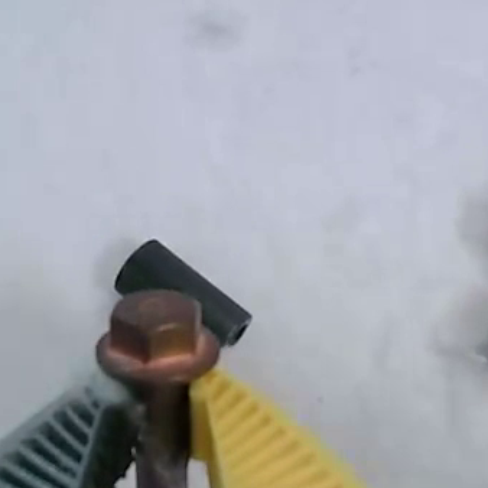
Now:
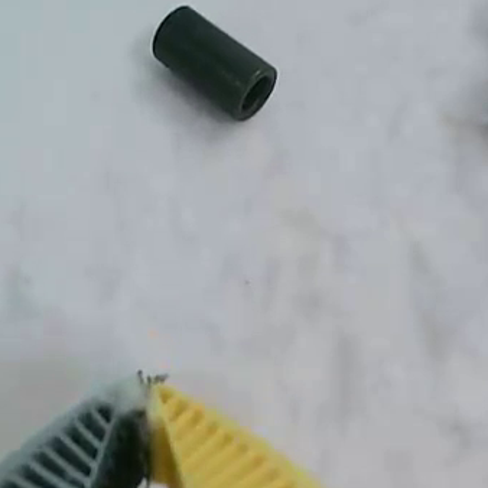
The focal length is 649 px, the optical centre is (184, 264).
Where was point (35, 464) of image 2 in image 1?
on the gripper
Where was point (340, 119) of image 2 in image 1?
[324, 349]
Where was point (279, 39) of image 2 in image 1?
[255, 251]
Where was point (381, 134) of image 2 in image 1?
[370, 368]
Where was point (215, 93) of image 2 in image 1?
hidden
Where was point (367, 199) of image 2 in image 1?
[358, 448]
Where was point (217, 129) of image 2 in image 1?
hidden
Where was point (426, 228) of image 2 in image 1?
[422, 483]
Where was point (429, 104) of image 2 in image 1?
[419, 329]
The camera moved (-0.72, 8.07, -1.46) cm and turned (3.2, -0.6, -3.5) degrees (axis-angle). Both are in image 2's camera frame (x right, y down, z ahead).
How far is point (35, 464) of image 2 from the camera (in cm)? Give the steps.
Match in image 1: it moves with the camera, so can't triangulate
Estimated depth ≈ 10.3 cm
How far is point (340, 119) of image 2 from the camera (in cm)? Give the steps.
Match in image 1: (324, 349)
Lens distortion: small
With the camera's turn undone = (324, 349) rotated by (-3.2, 0.6, 3.5) degrees = (326, 395)
Parallax in y = 395 - 119 = 276 px
Pixels from centre = 395 - 264 = 131 px
Depth = (focal length × move down - pixels from centre × move ahead) / parallax = (649 × 8.07 - 131 × (-1.46)) / 276 = (5237.43 - (-191.26)) / 276 = 5428.69 / 276 = 19.7 cm
